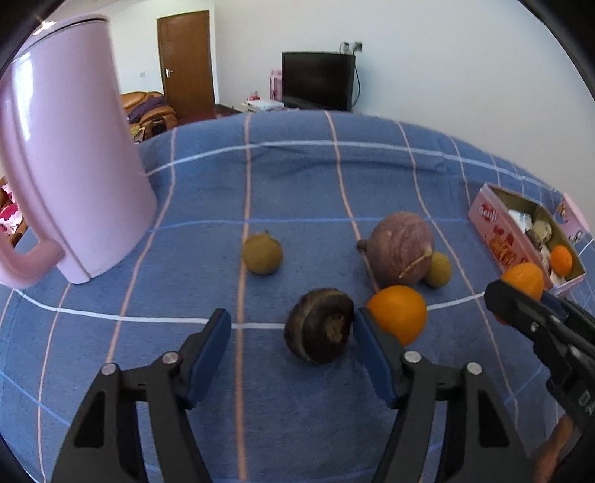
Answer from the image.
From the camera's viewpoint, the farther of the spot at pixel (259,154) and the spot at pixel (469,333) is the spot at pixel (259,154).
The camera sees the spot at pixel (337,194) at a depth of 0.210 meters.
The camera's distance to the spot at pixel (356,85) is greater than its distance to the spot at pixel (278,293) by 1.026 meters.
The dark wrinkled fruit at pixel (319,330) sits 0.101 meters from the camera.
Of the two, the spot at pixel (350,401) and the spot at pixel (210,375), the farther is the spot at pixel (350,401).
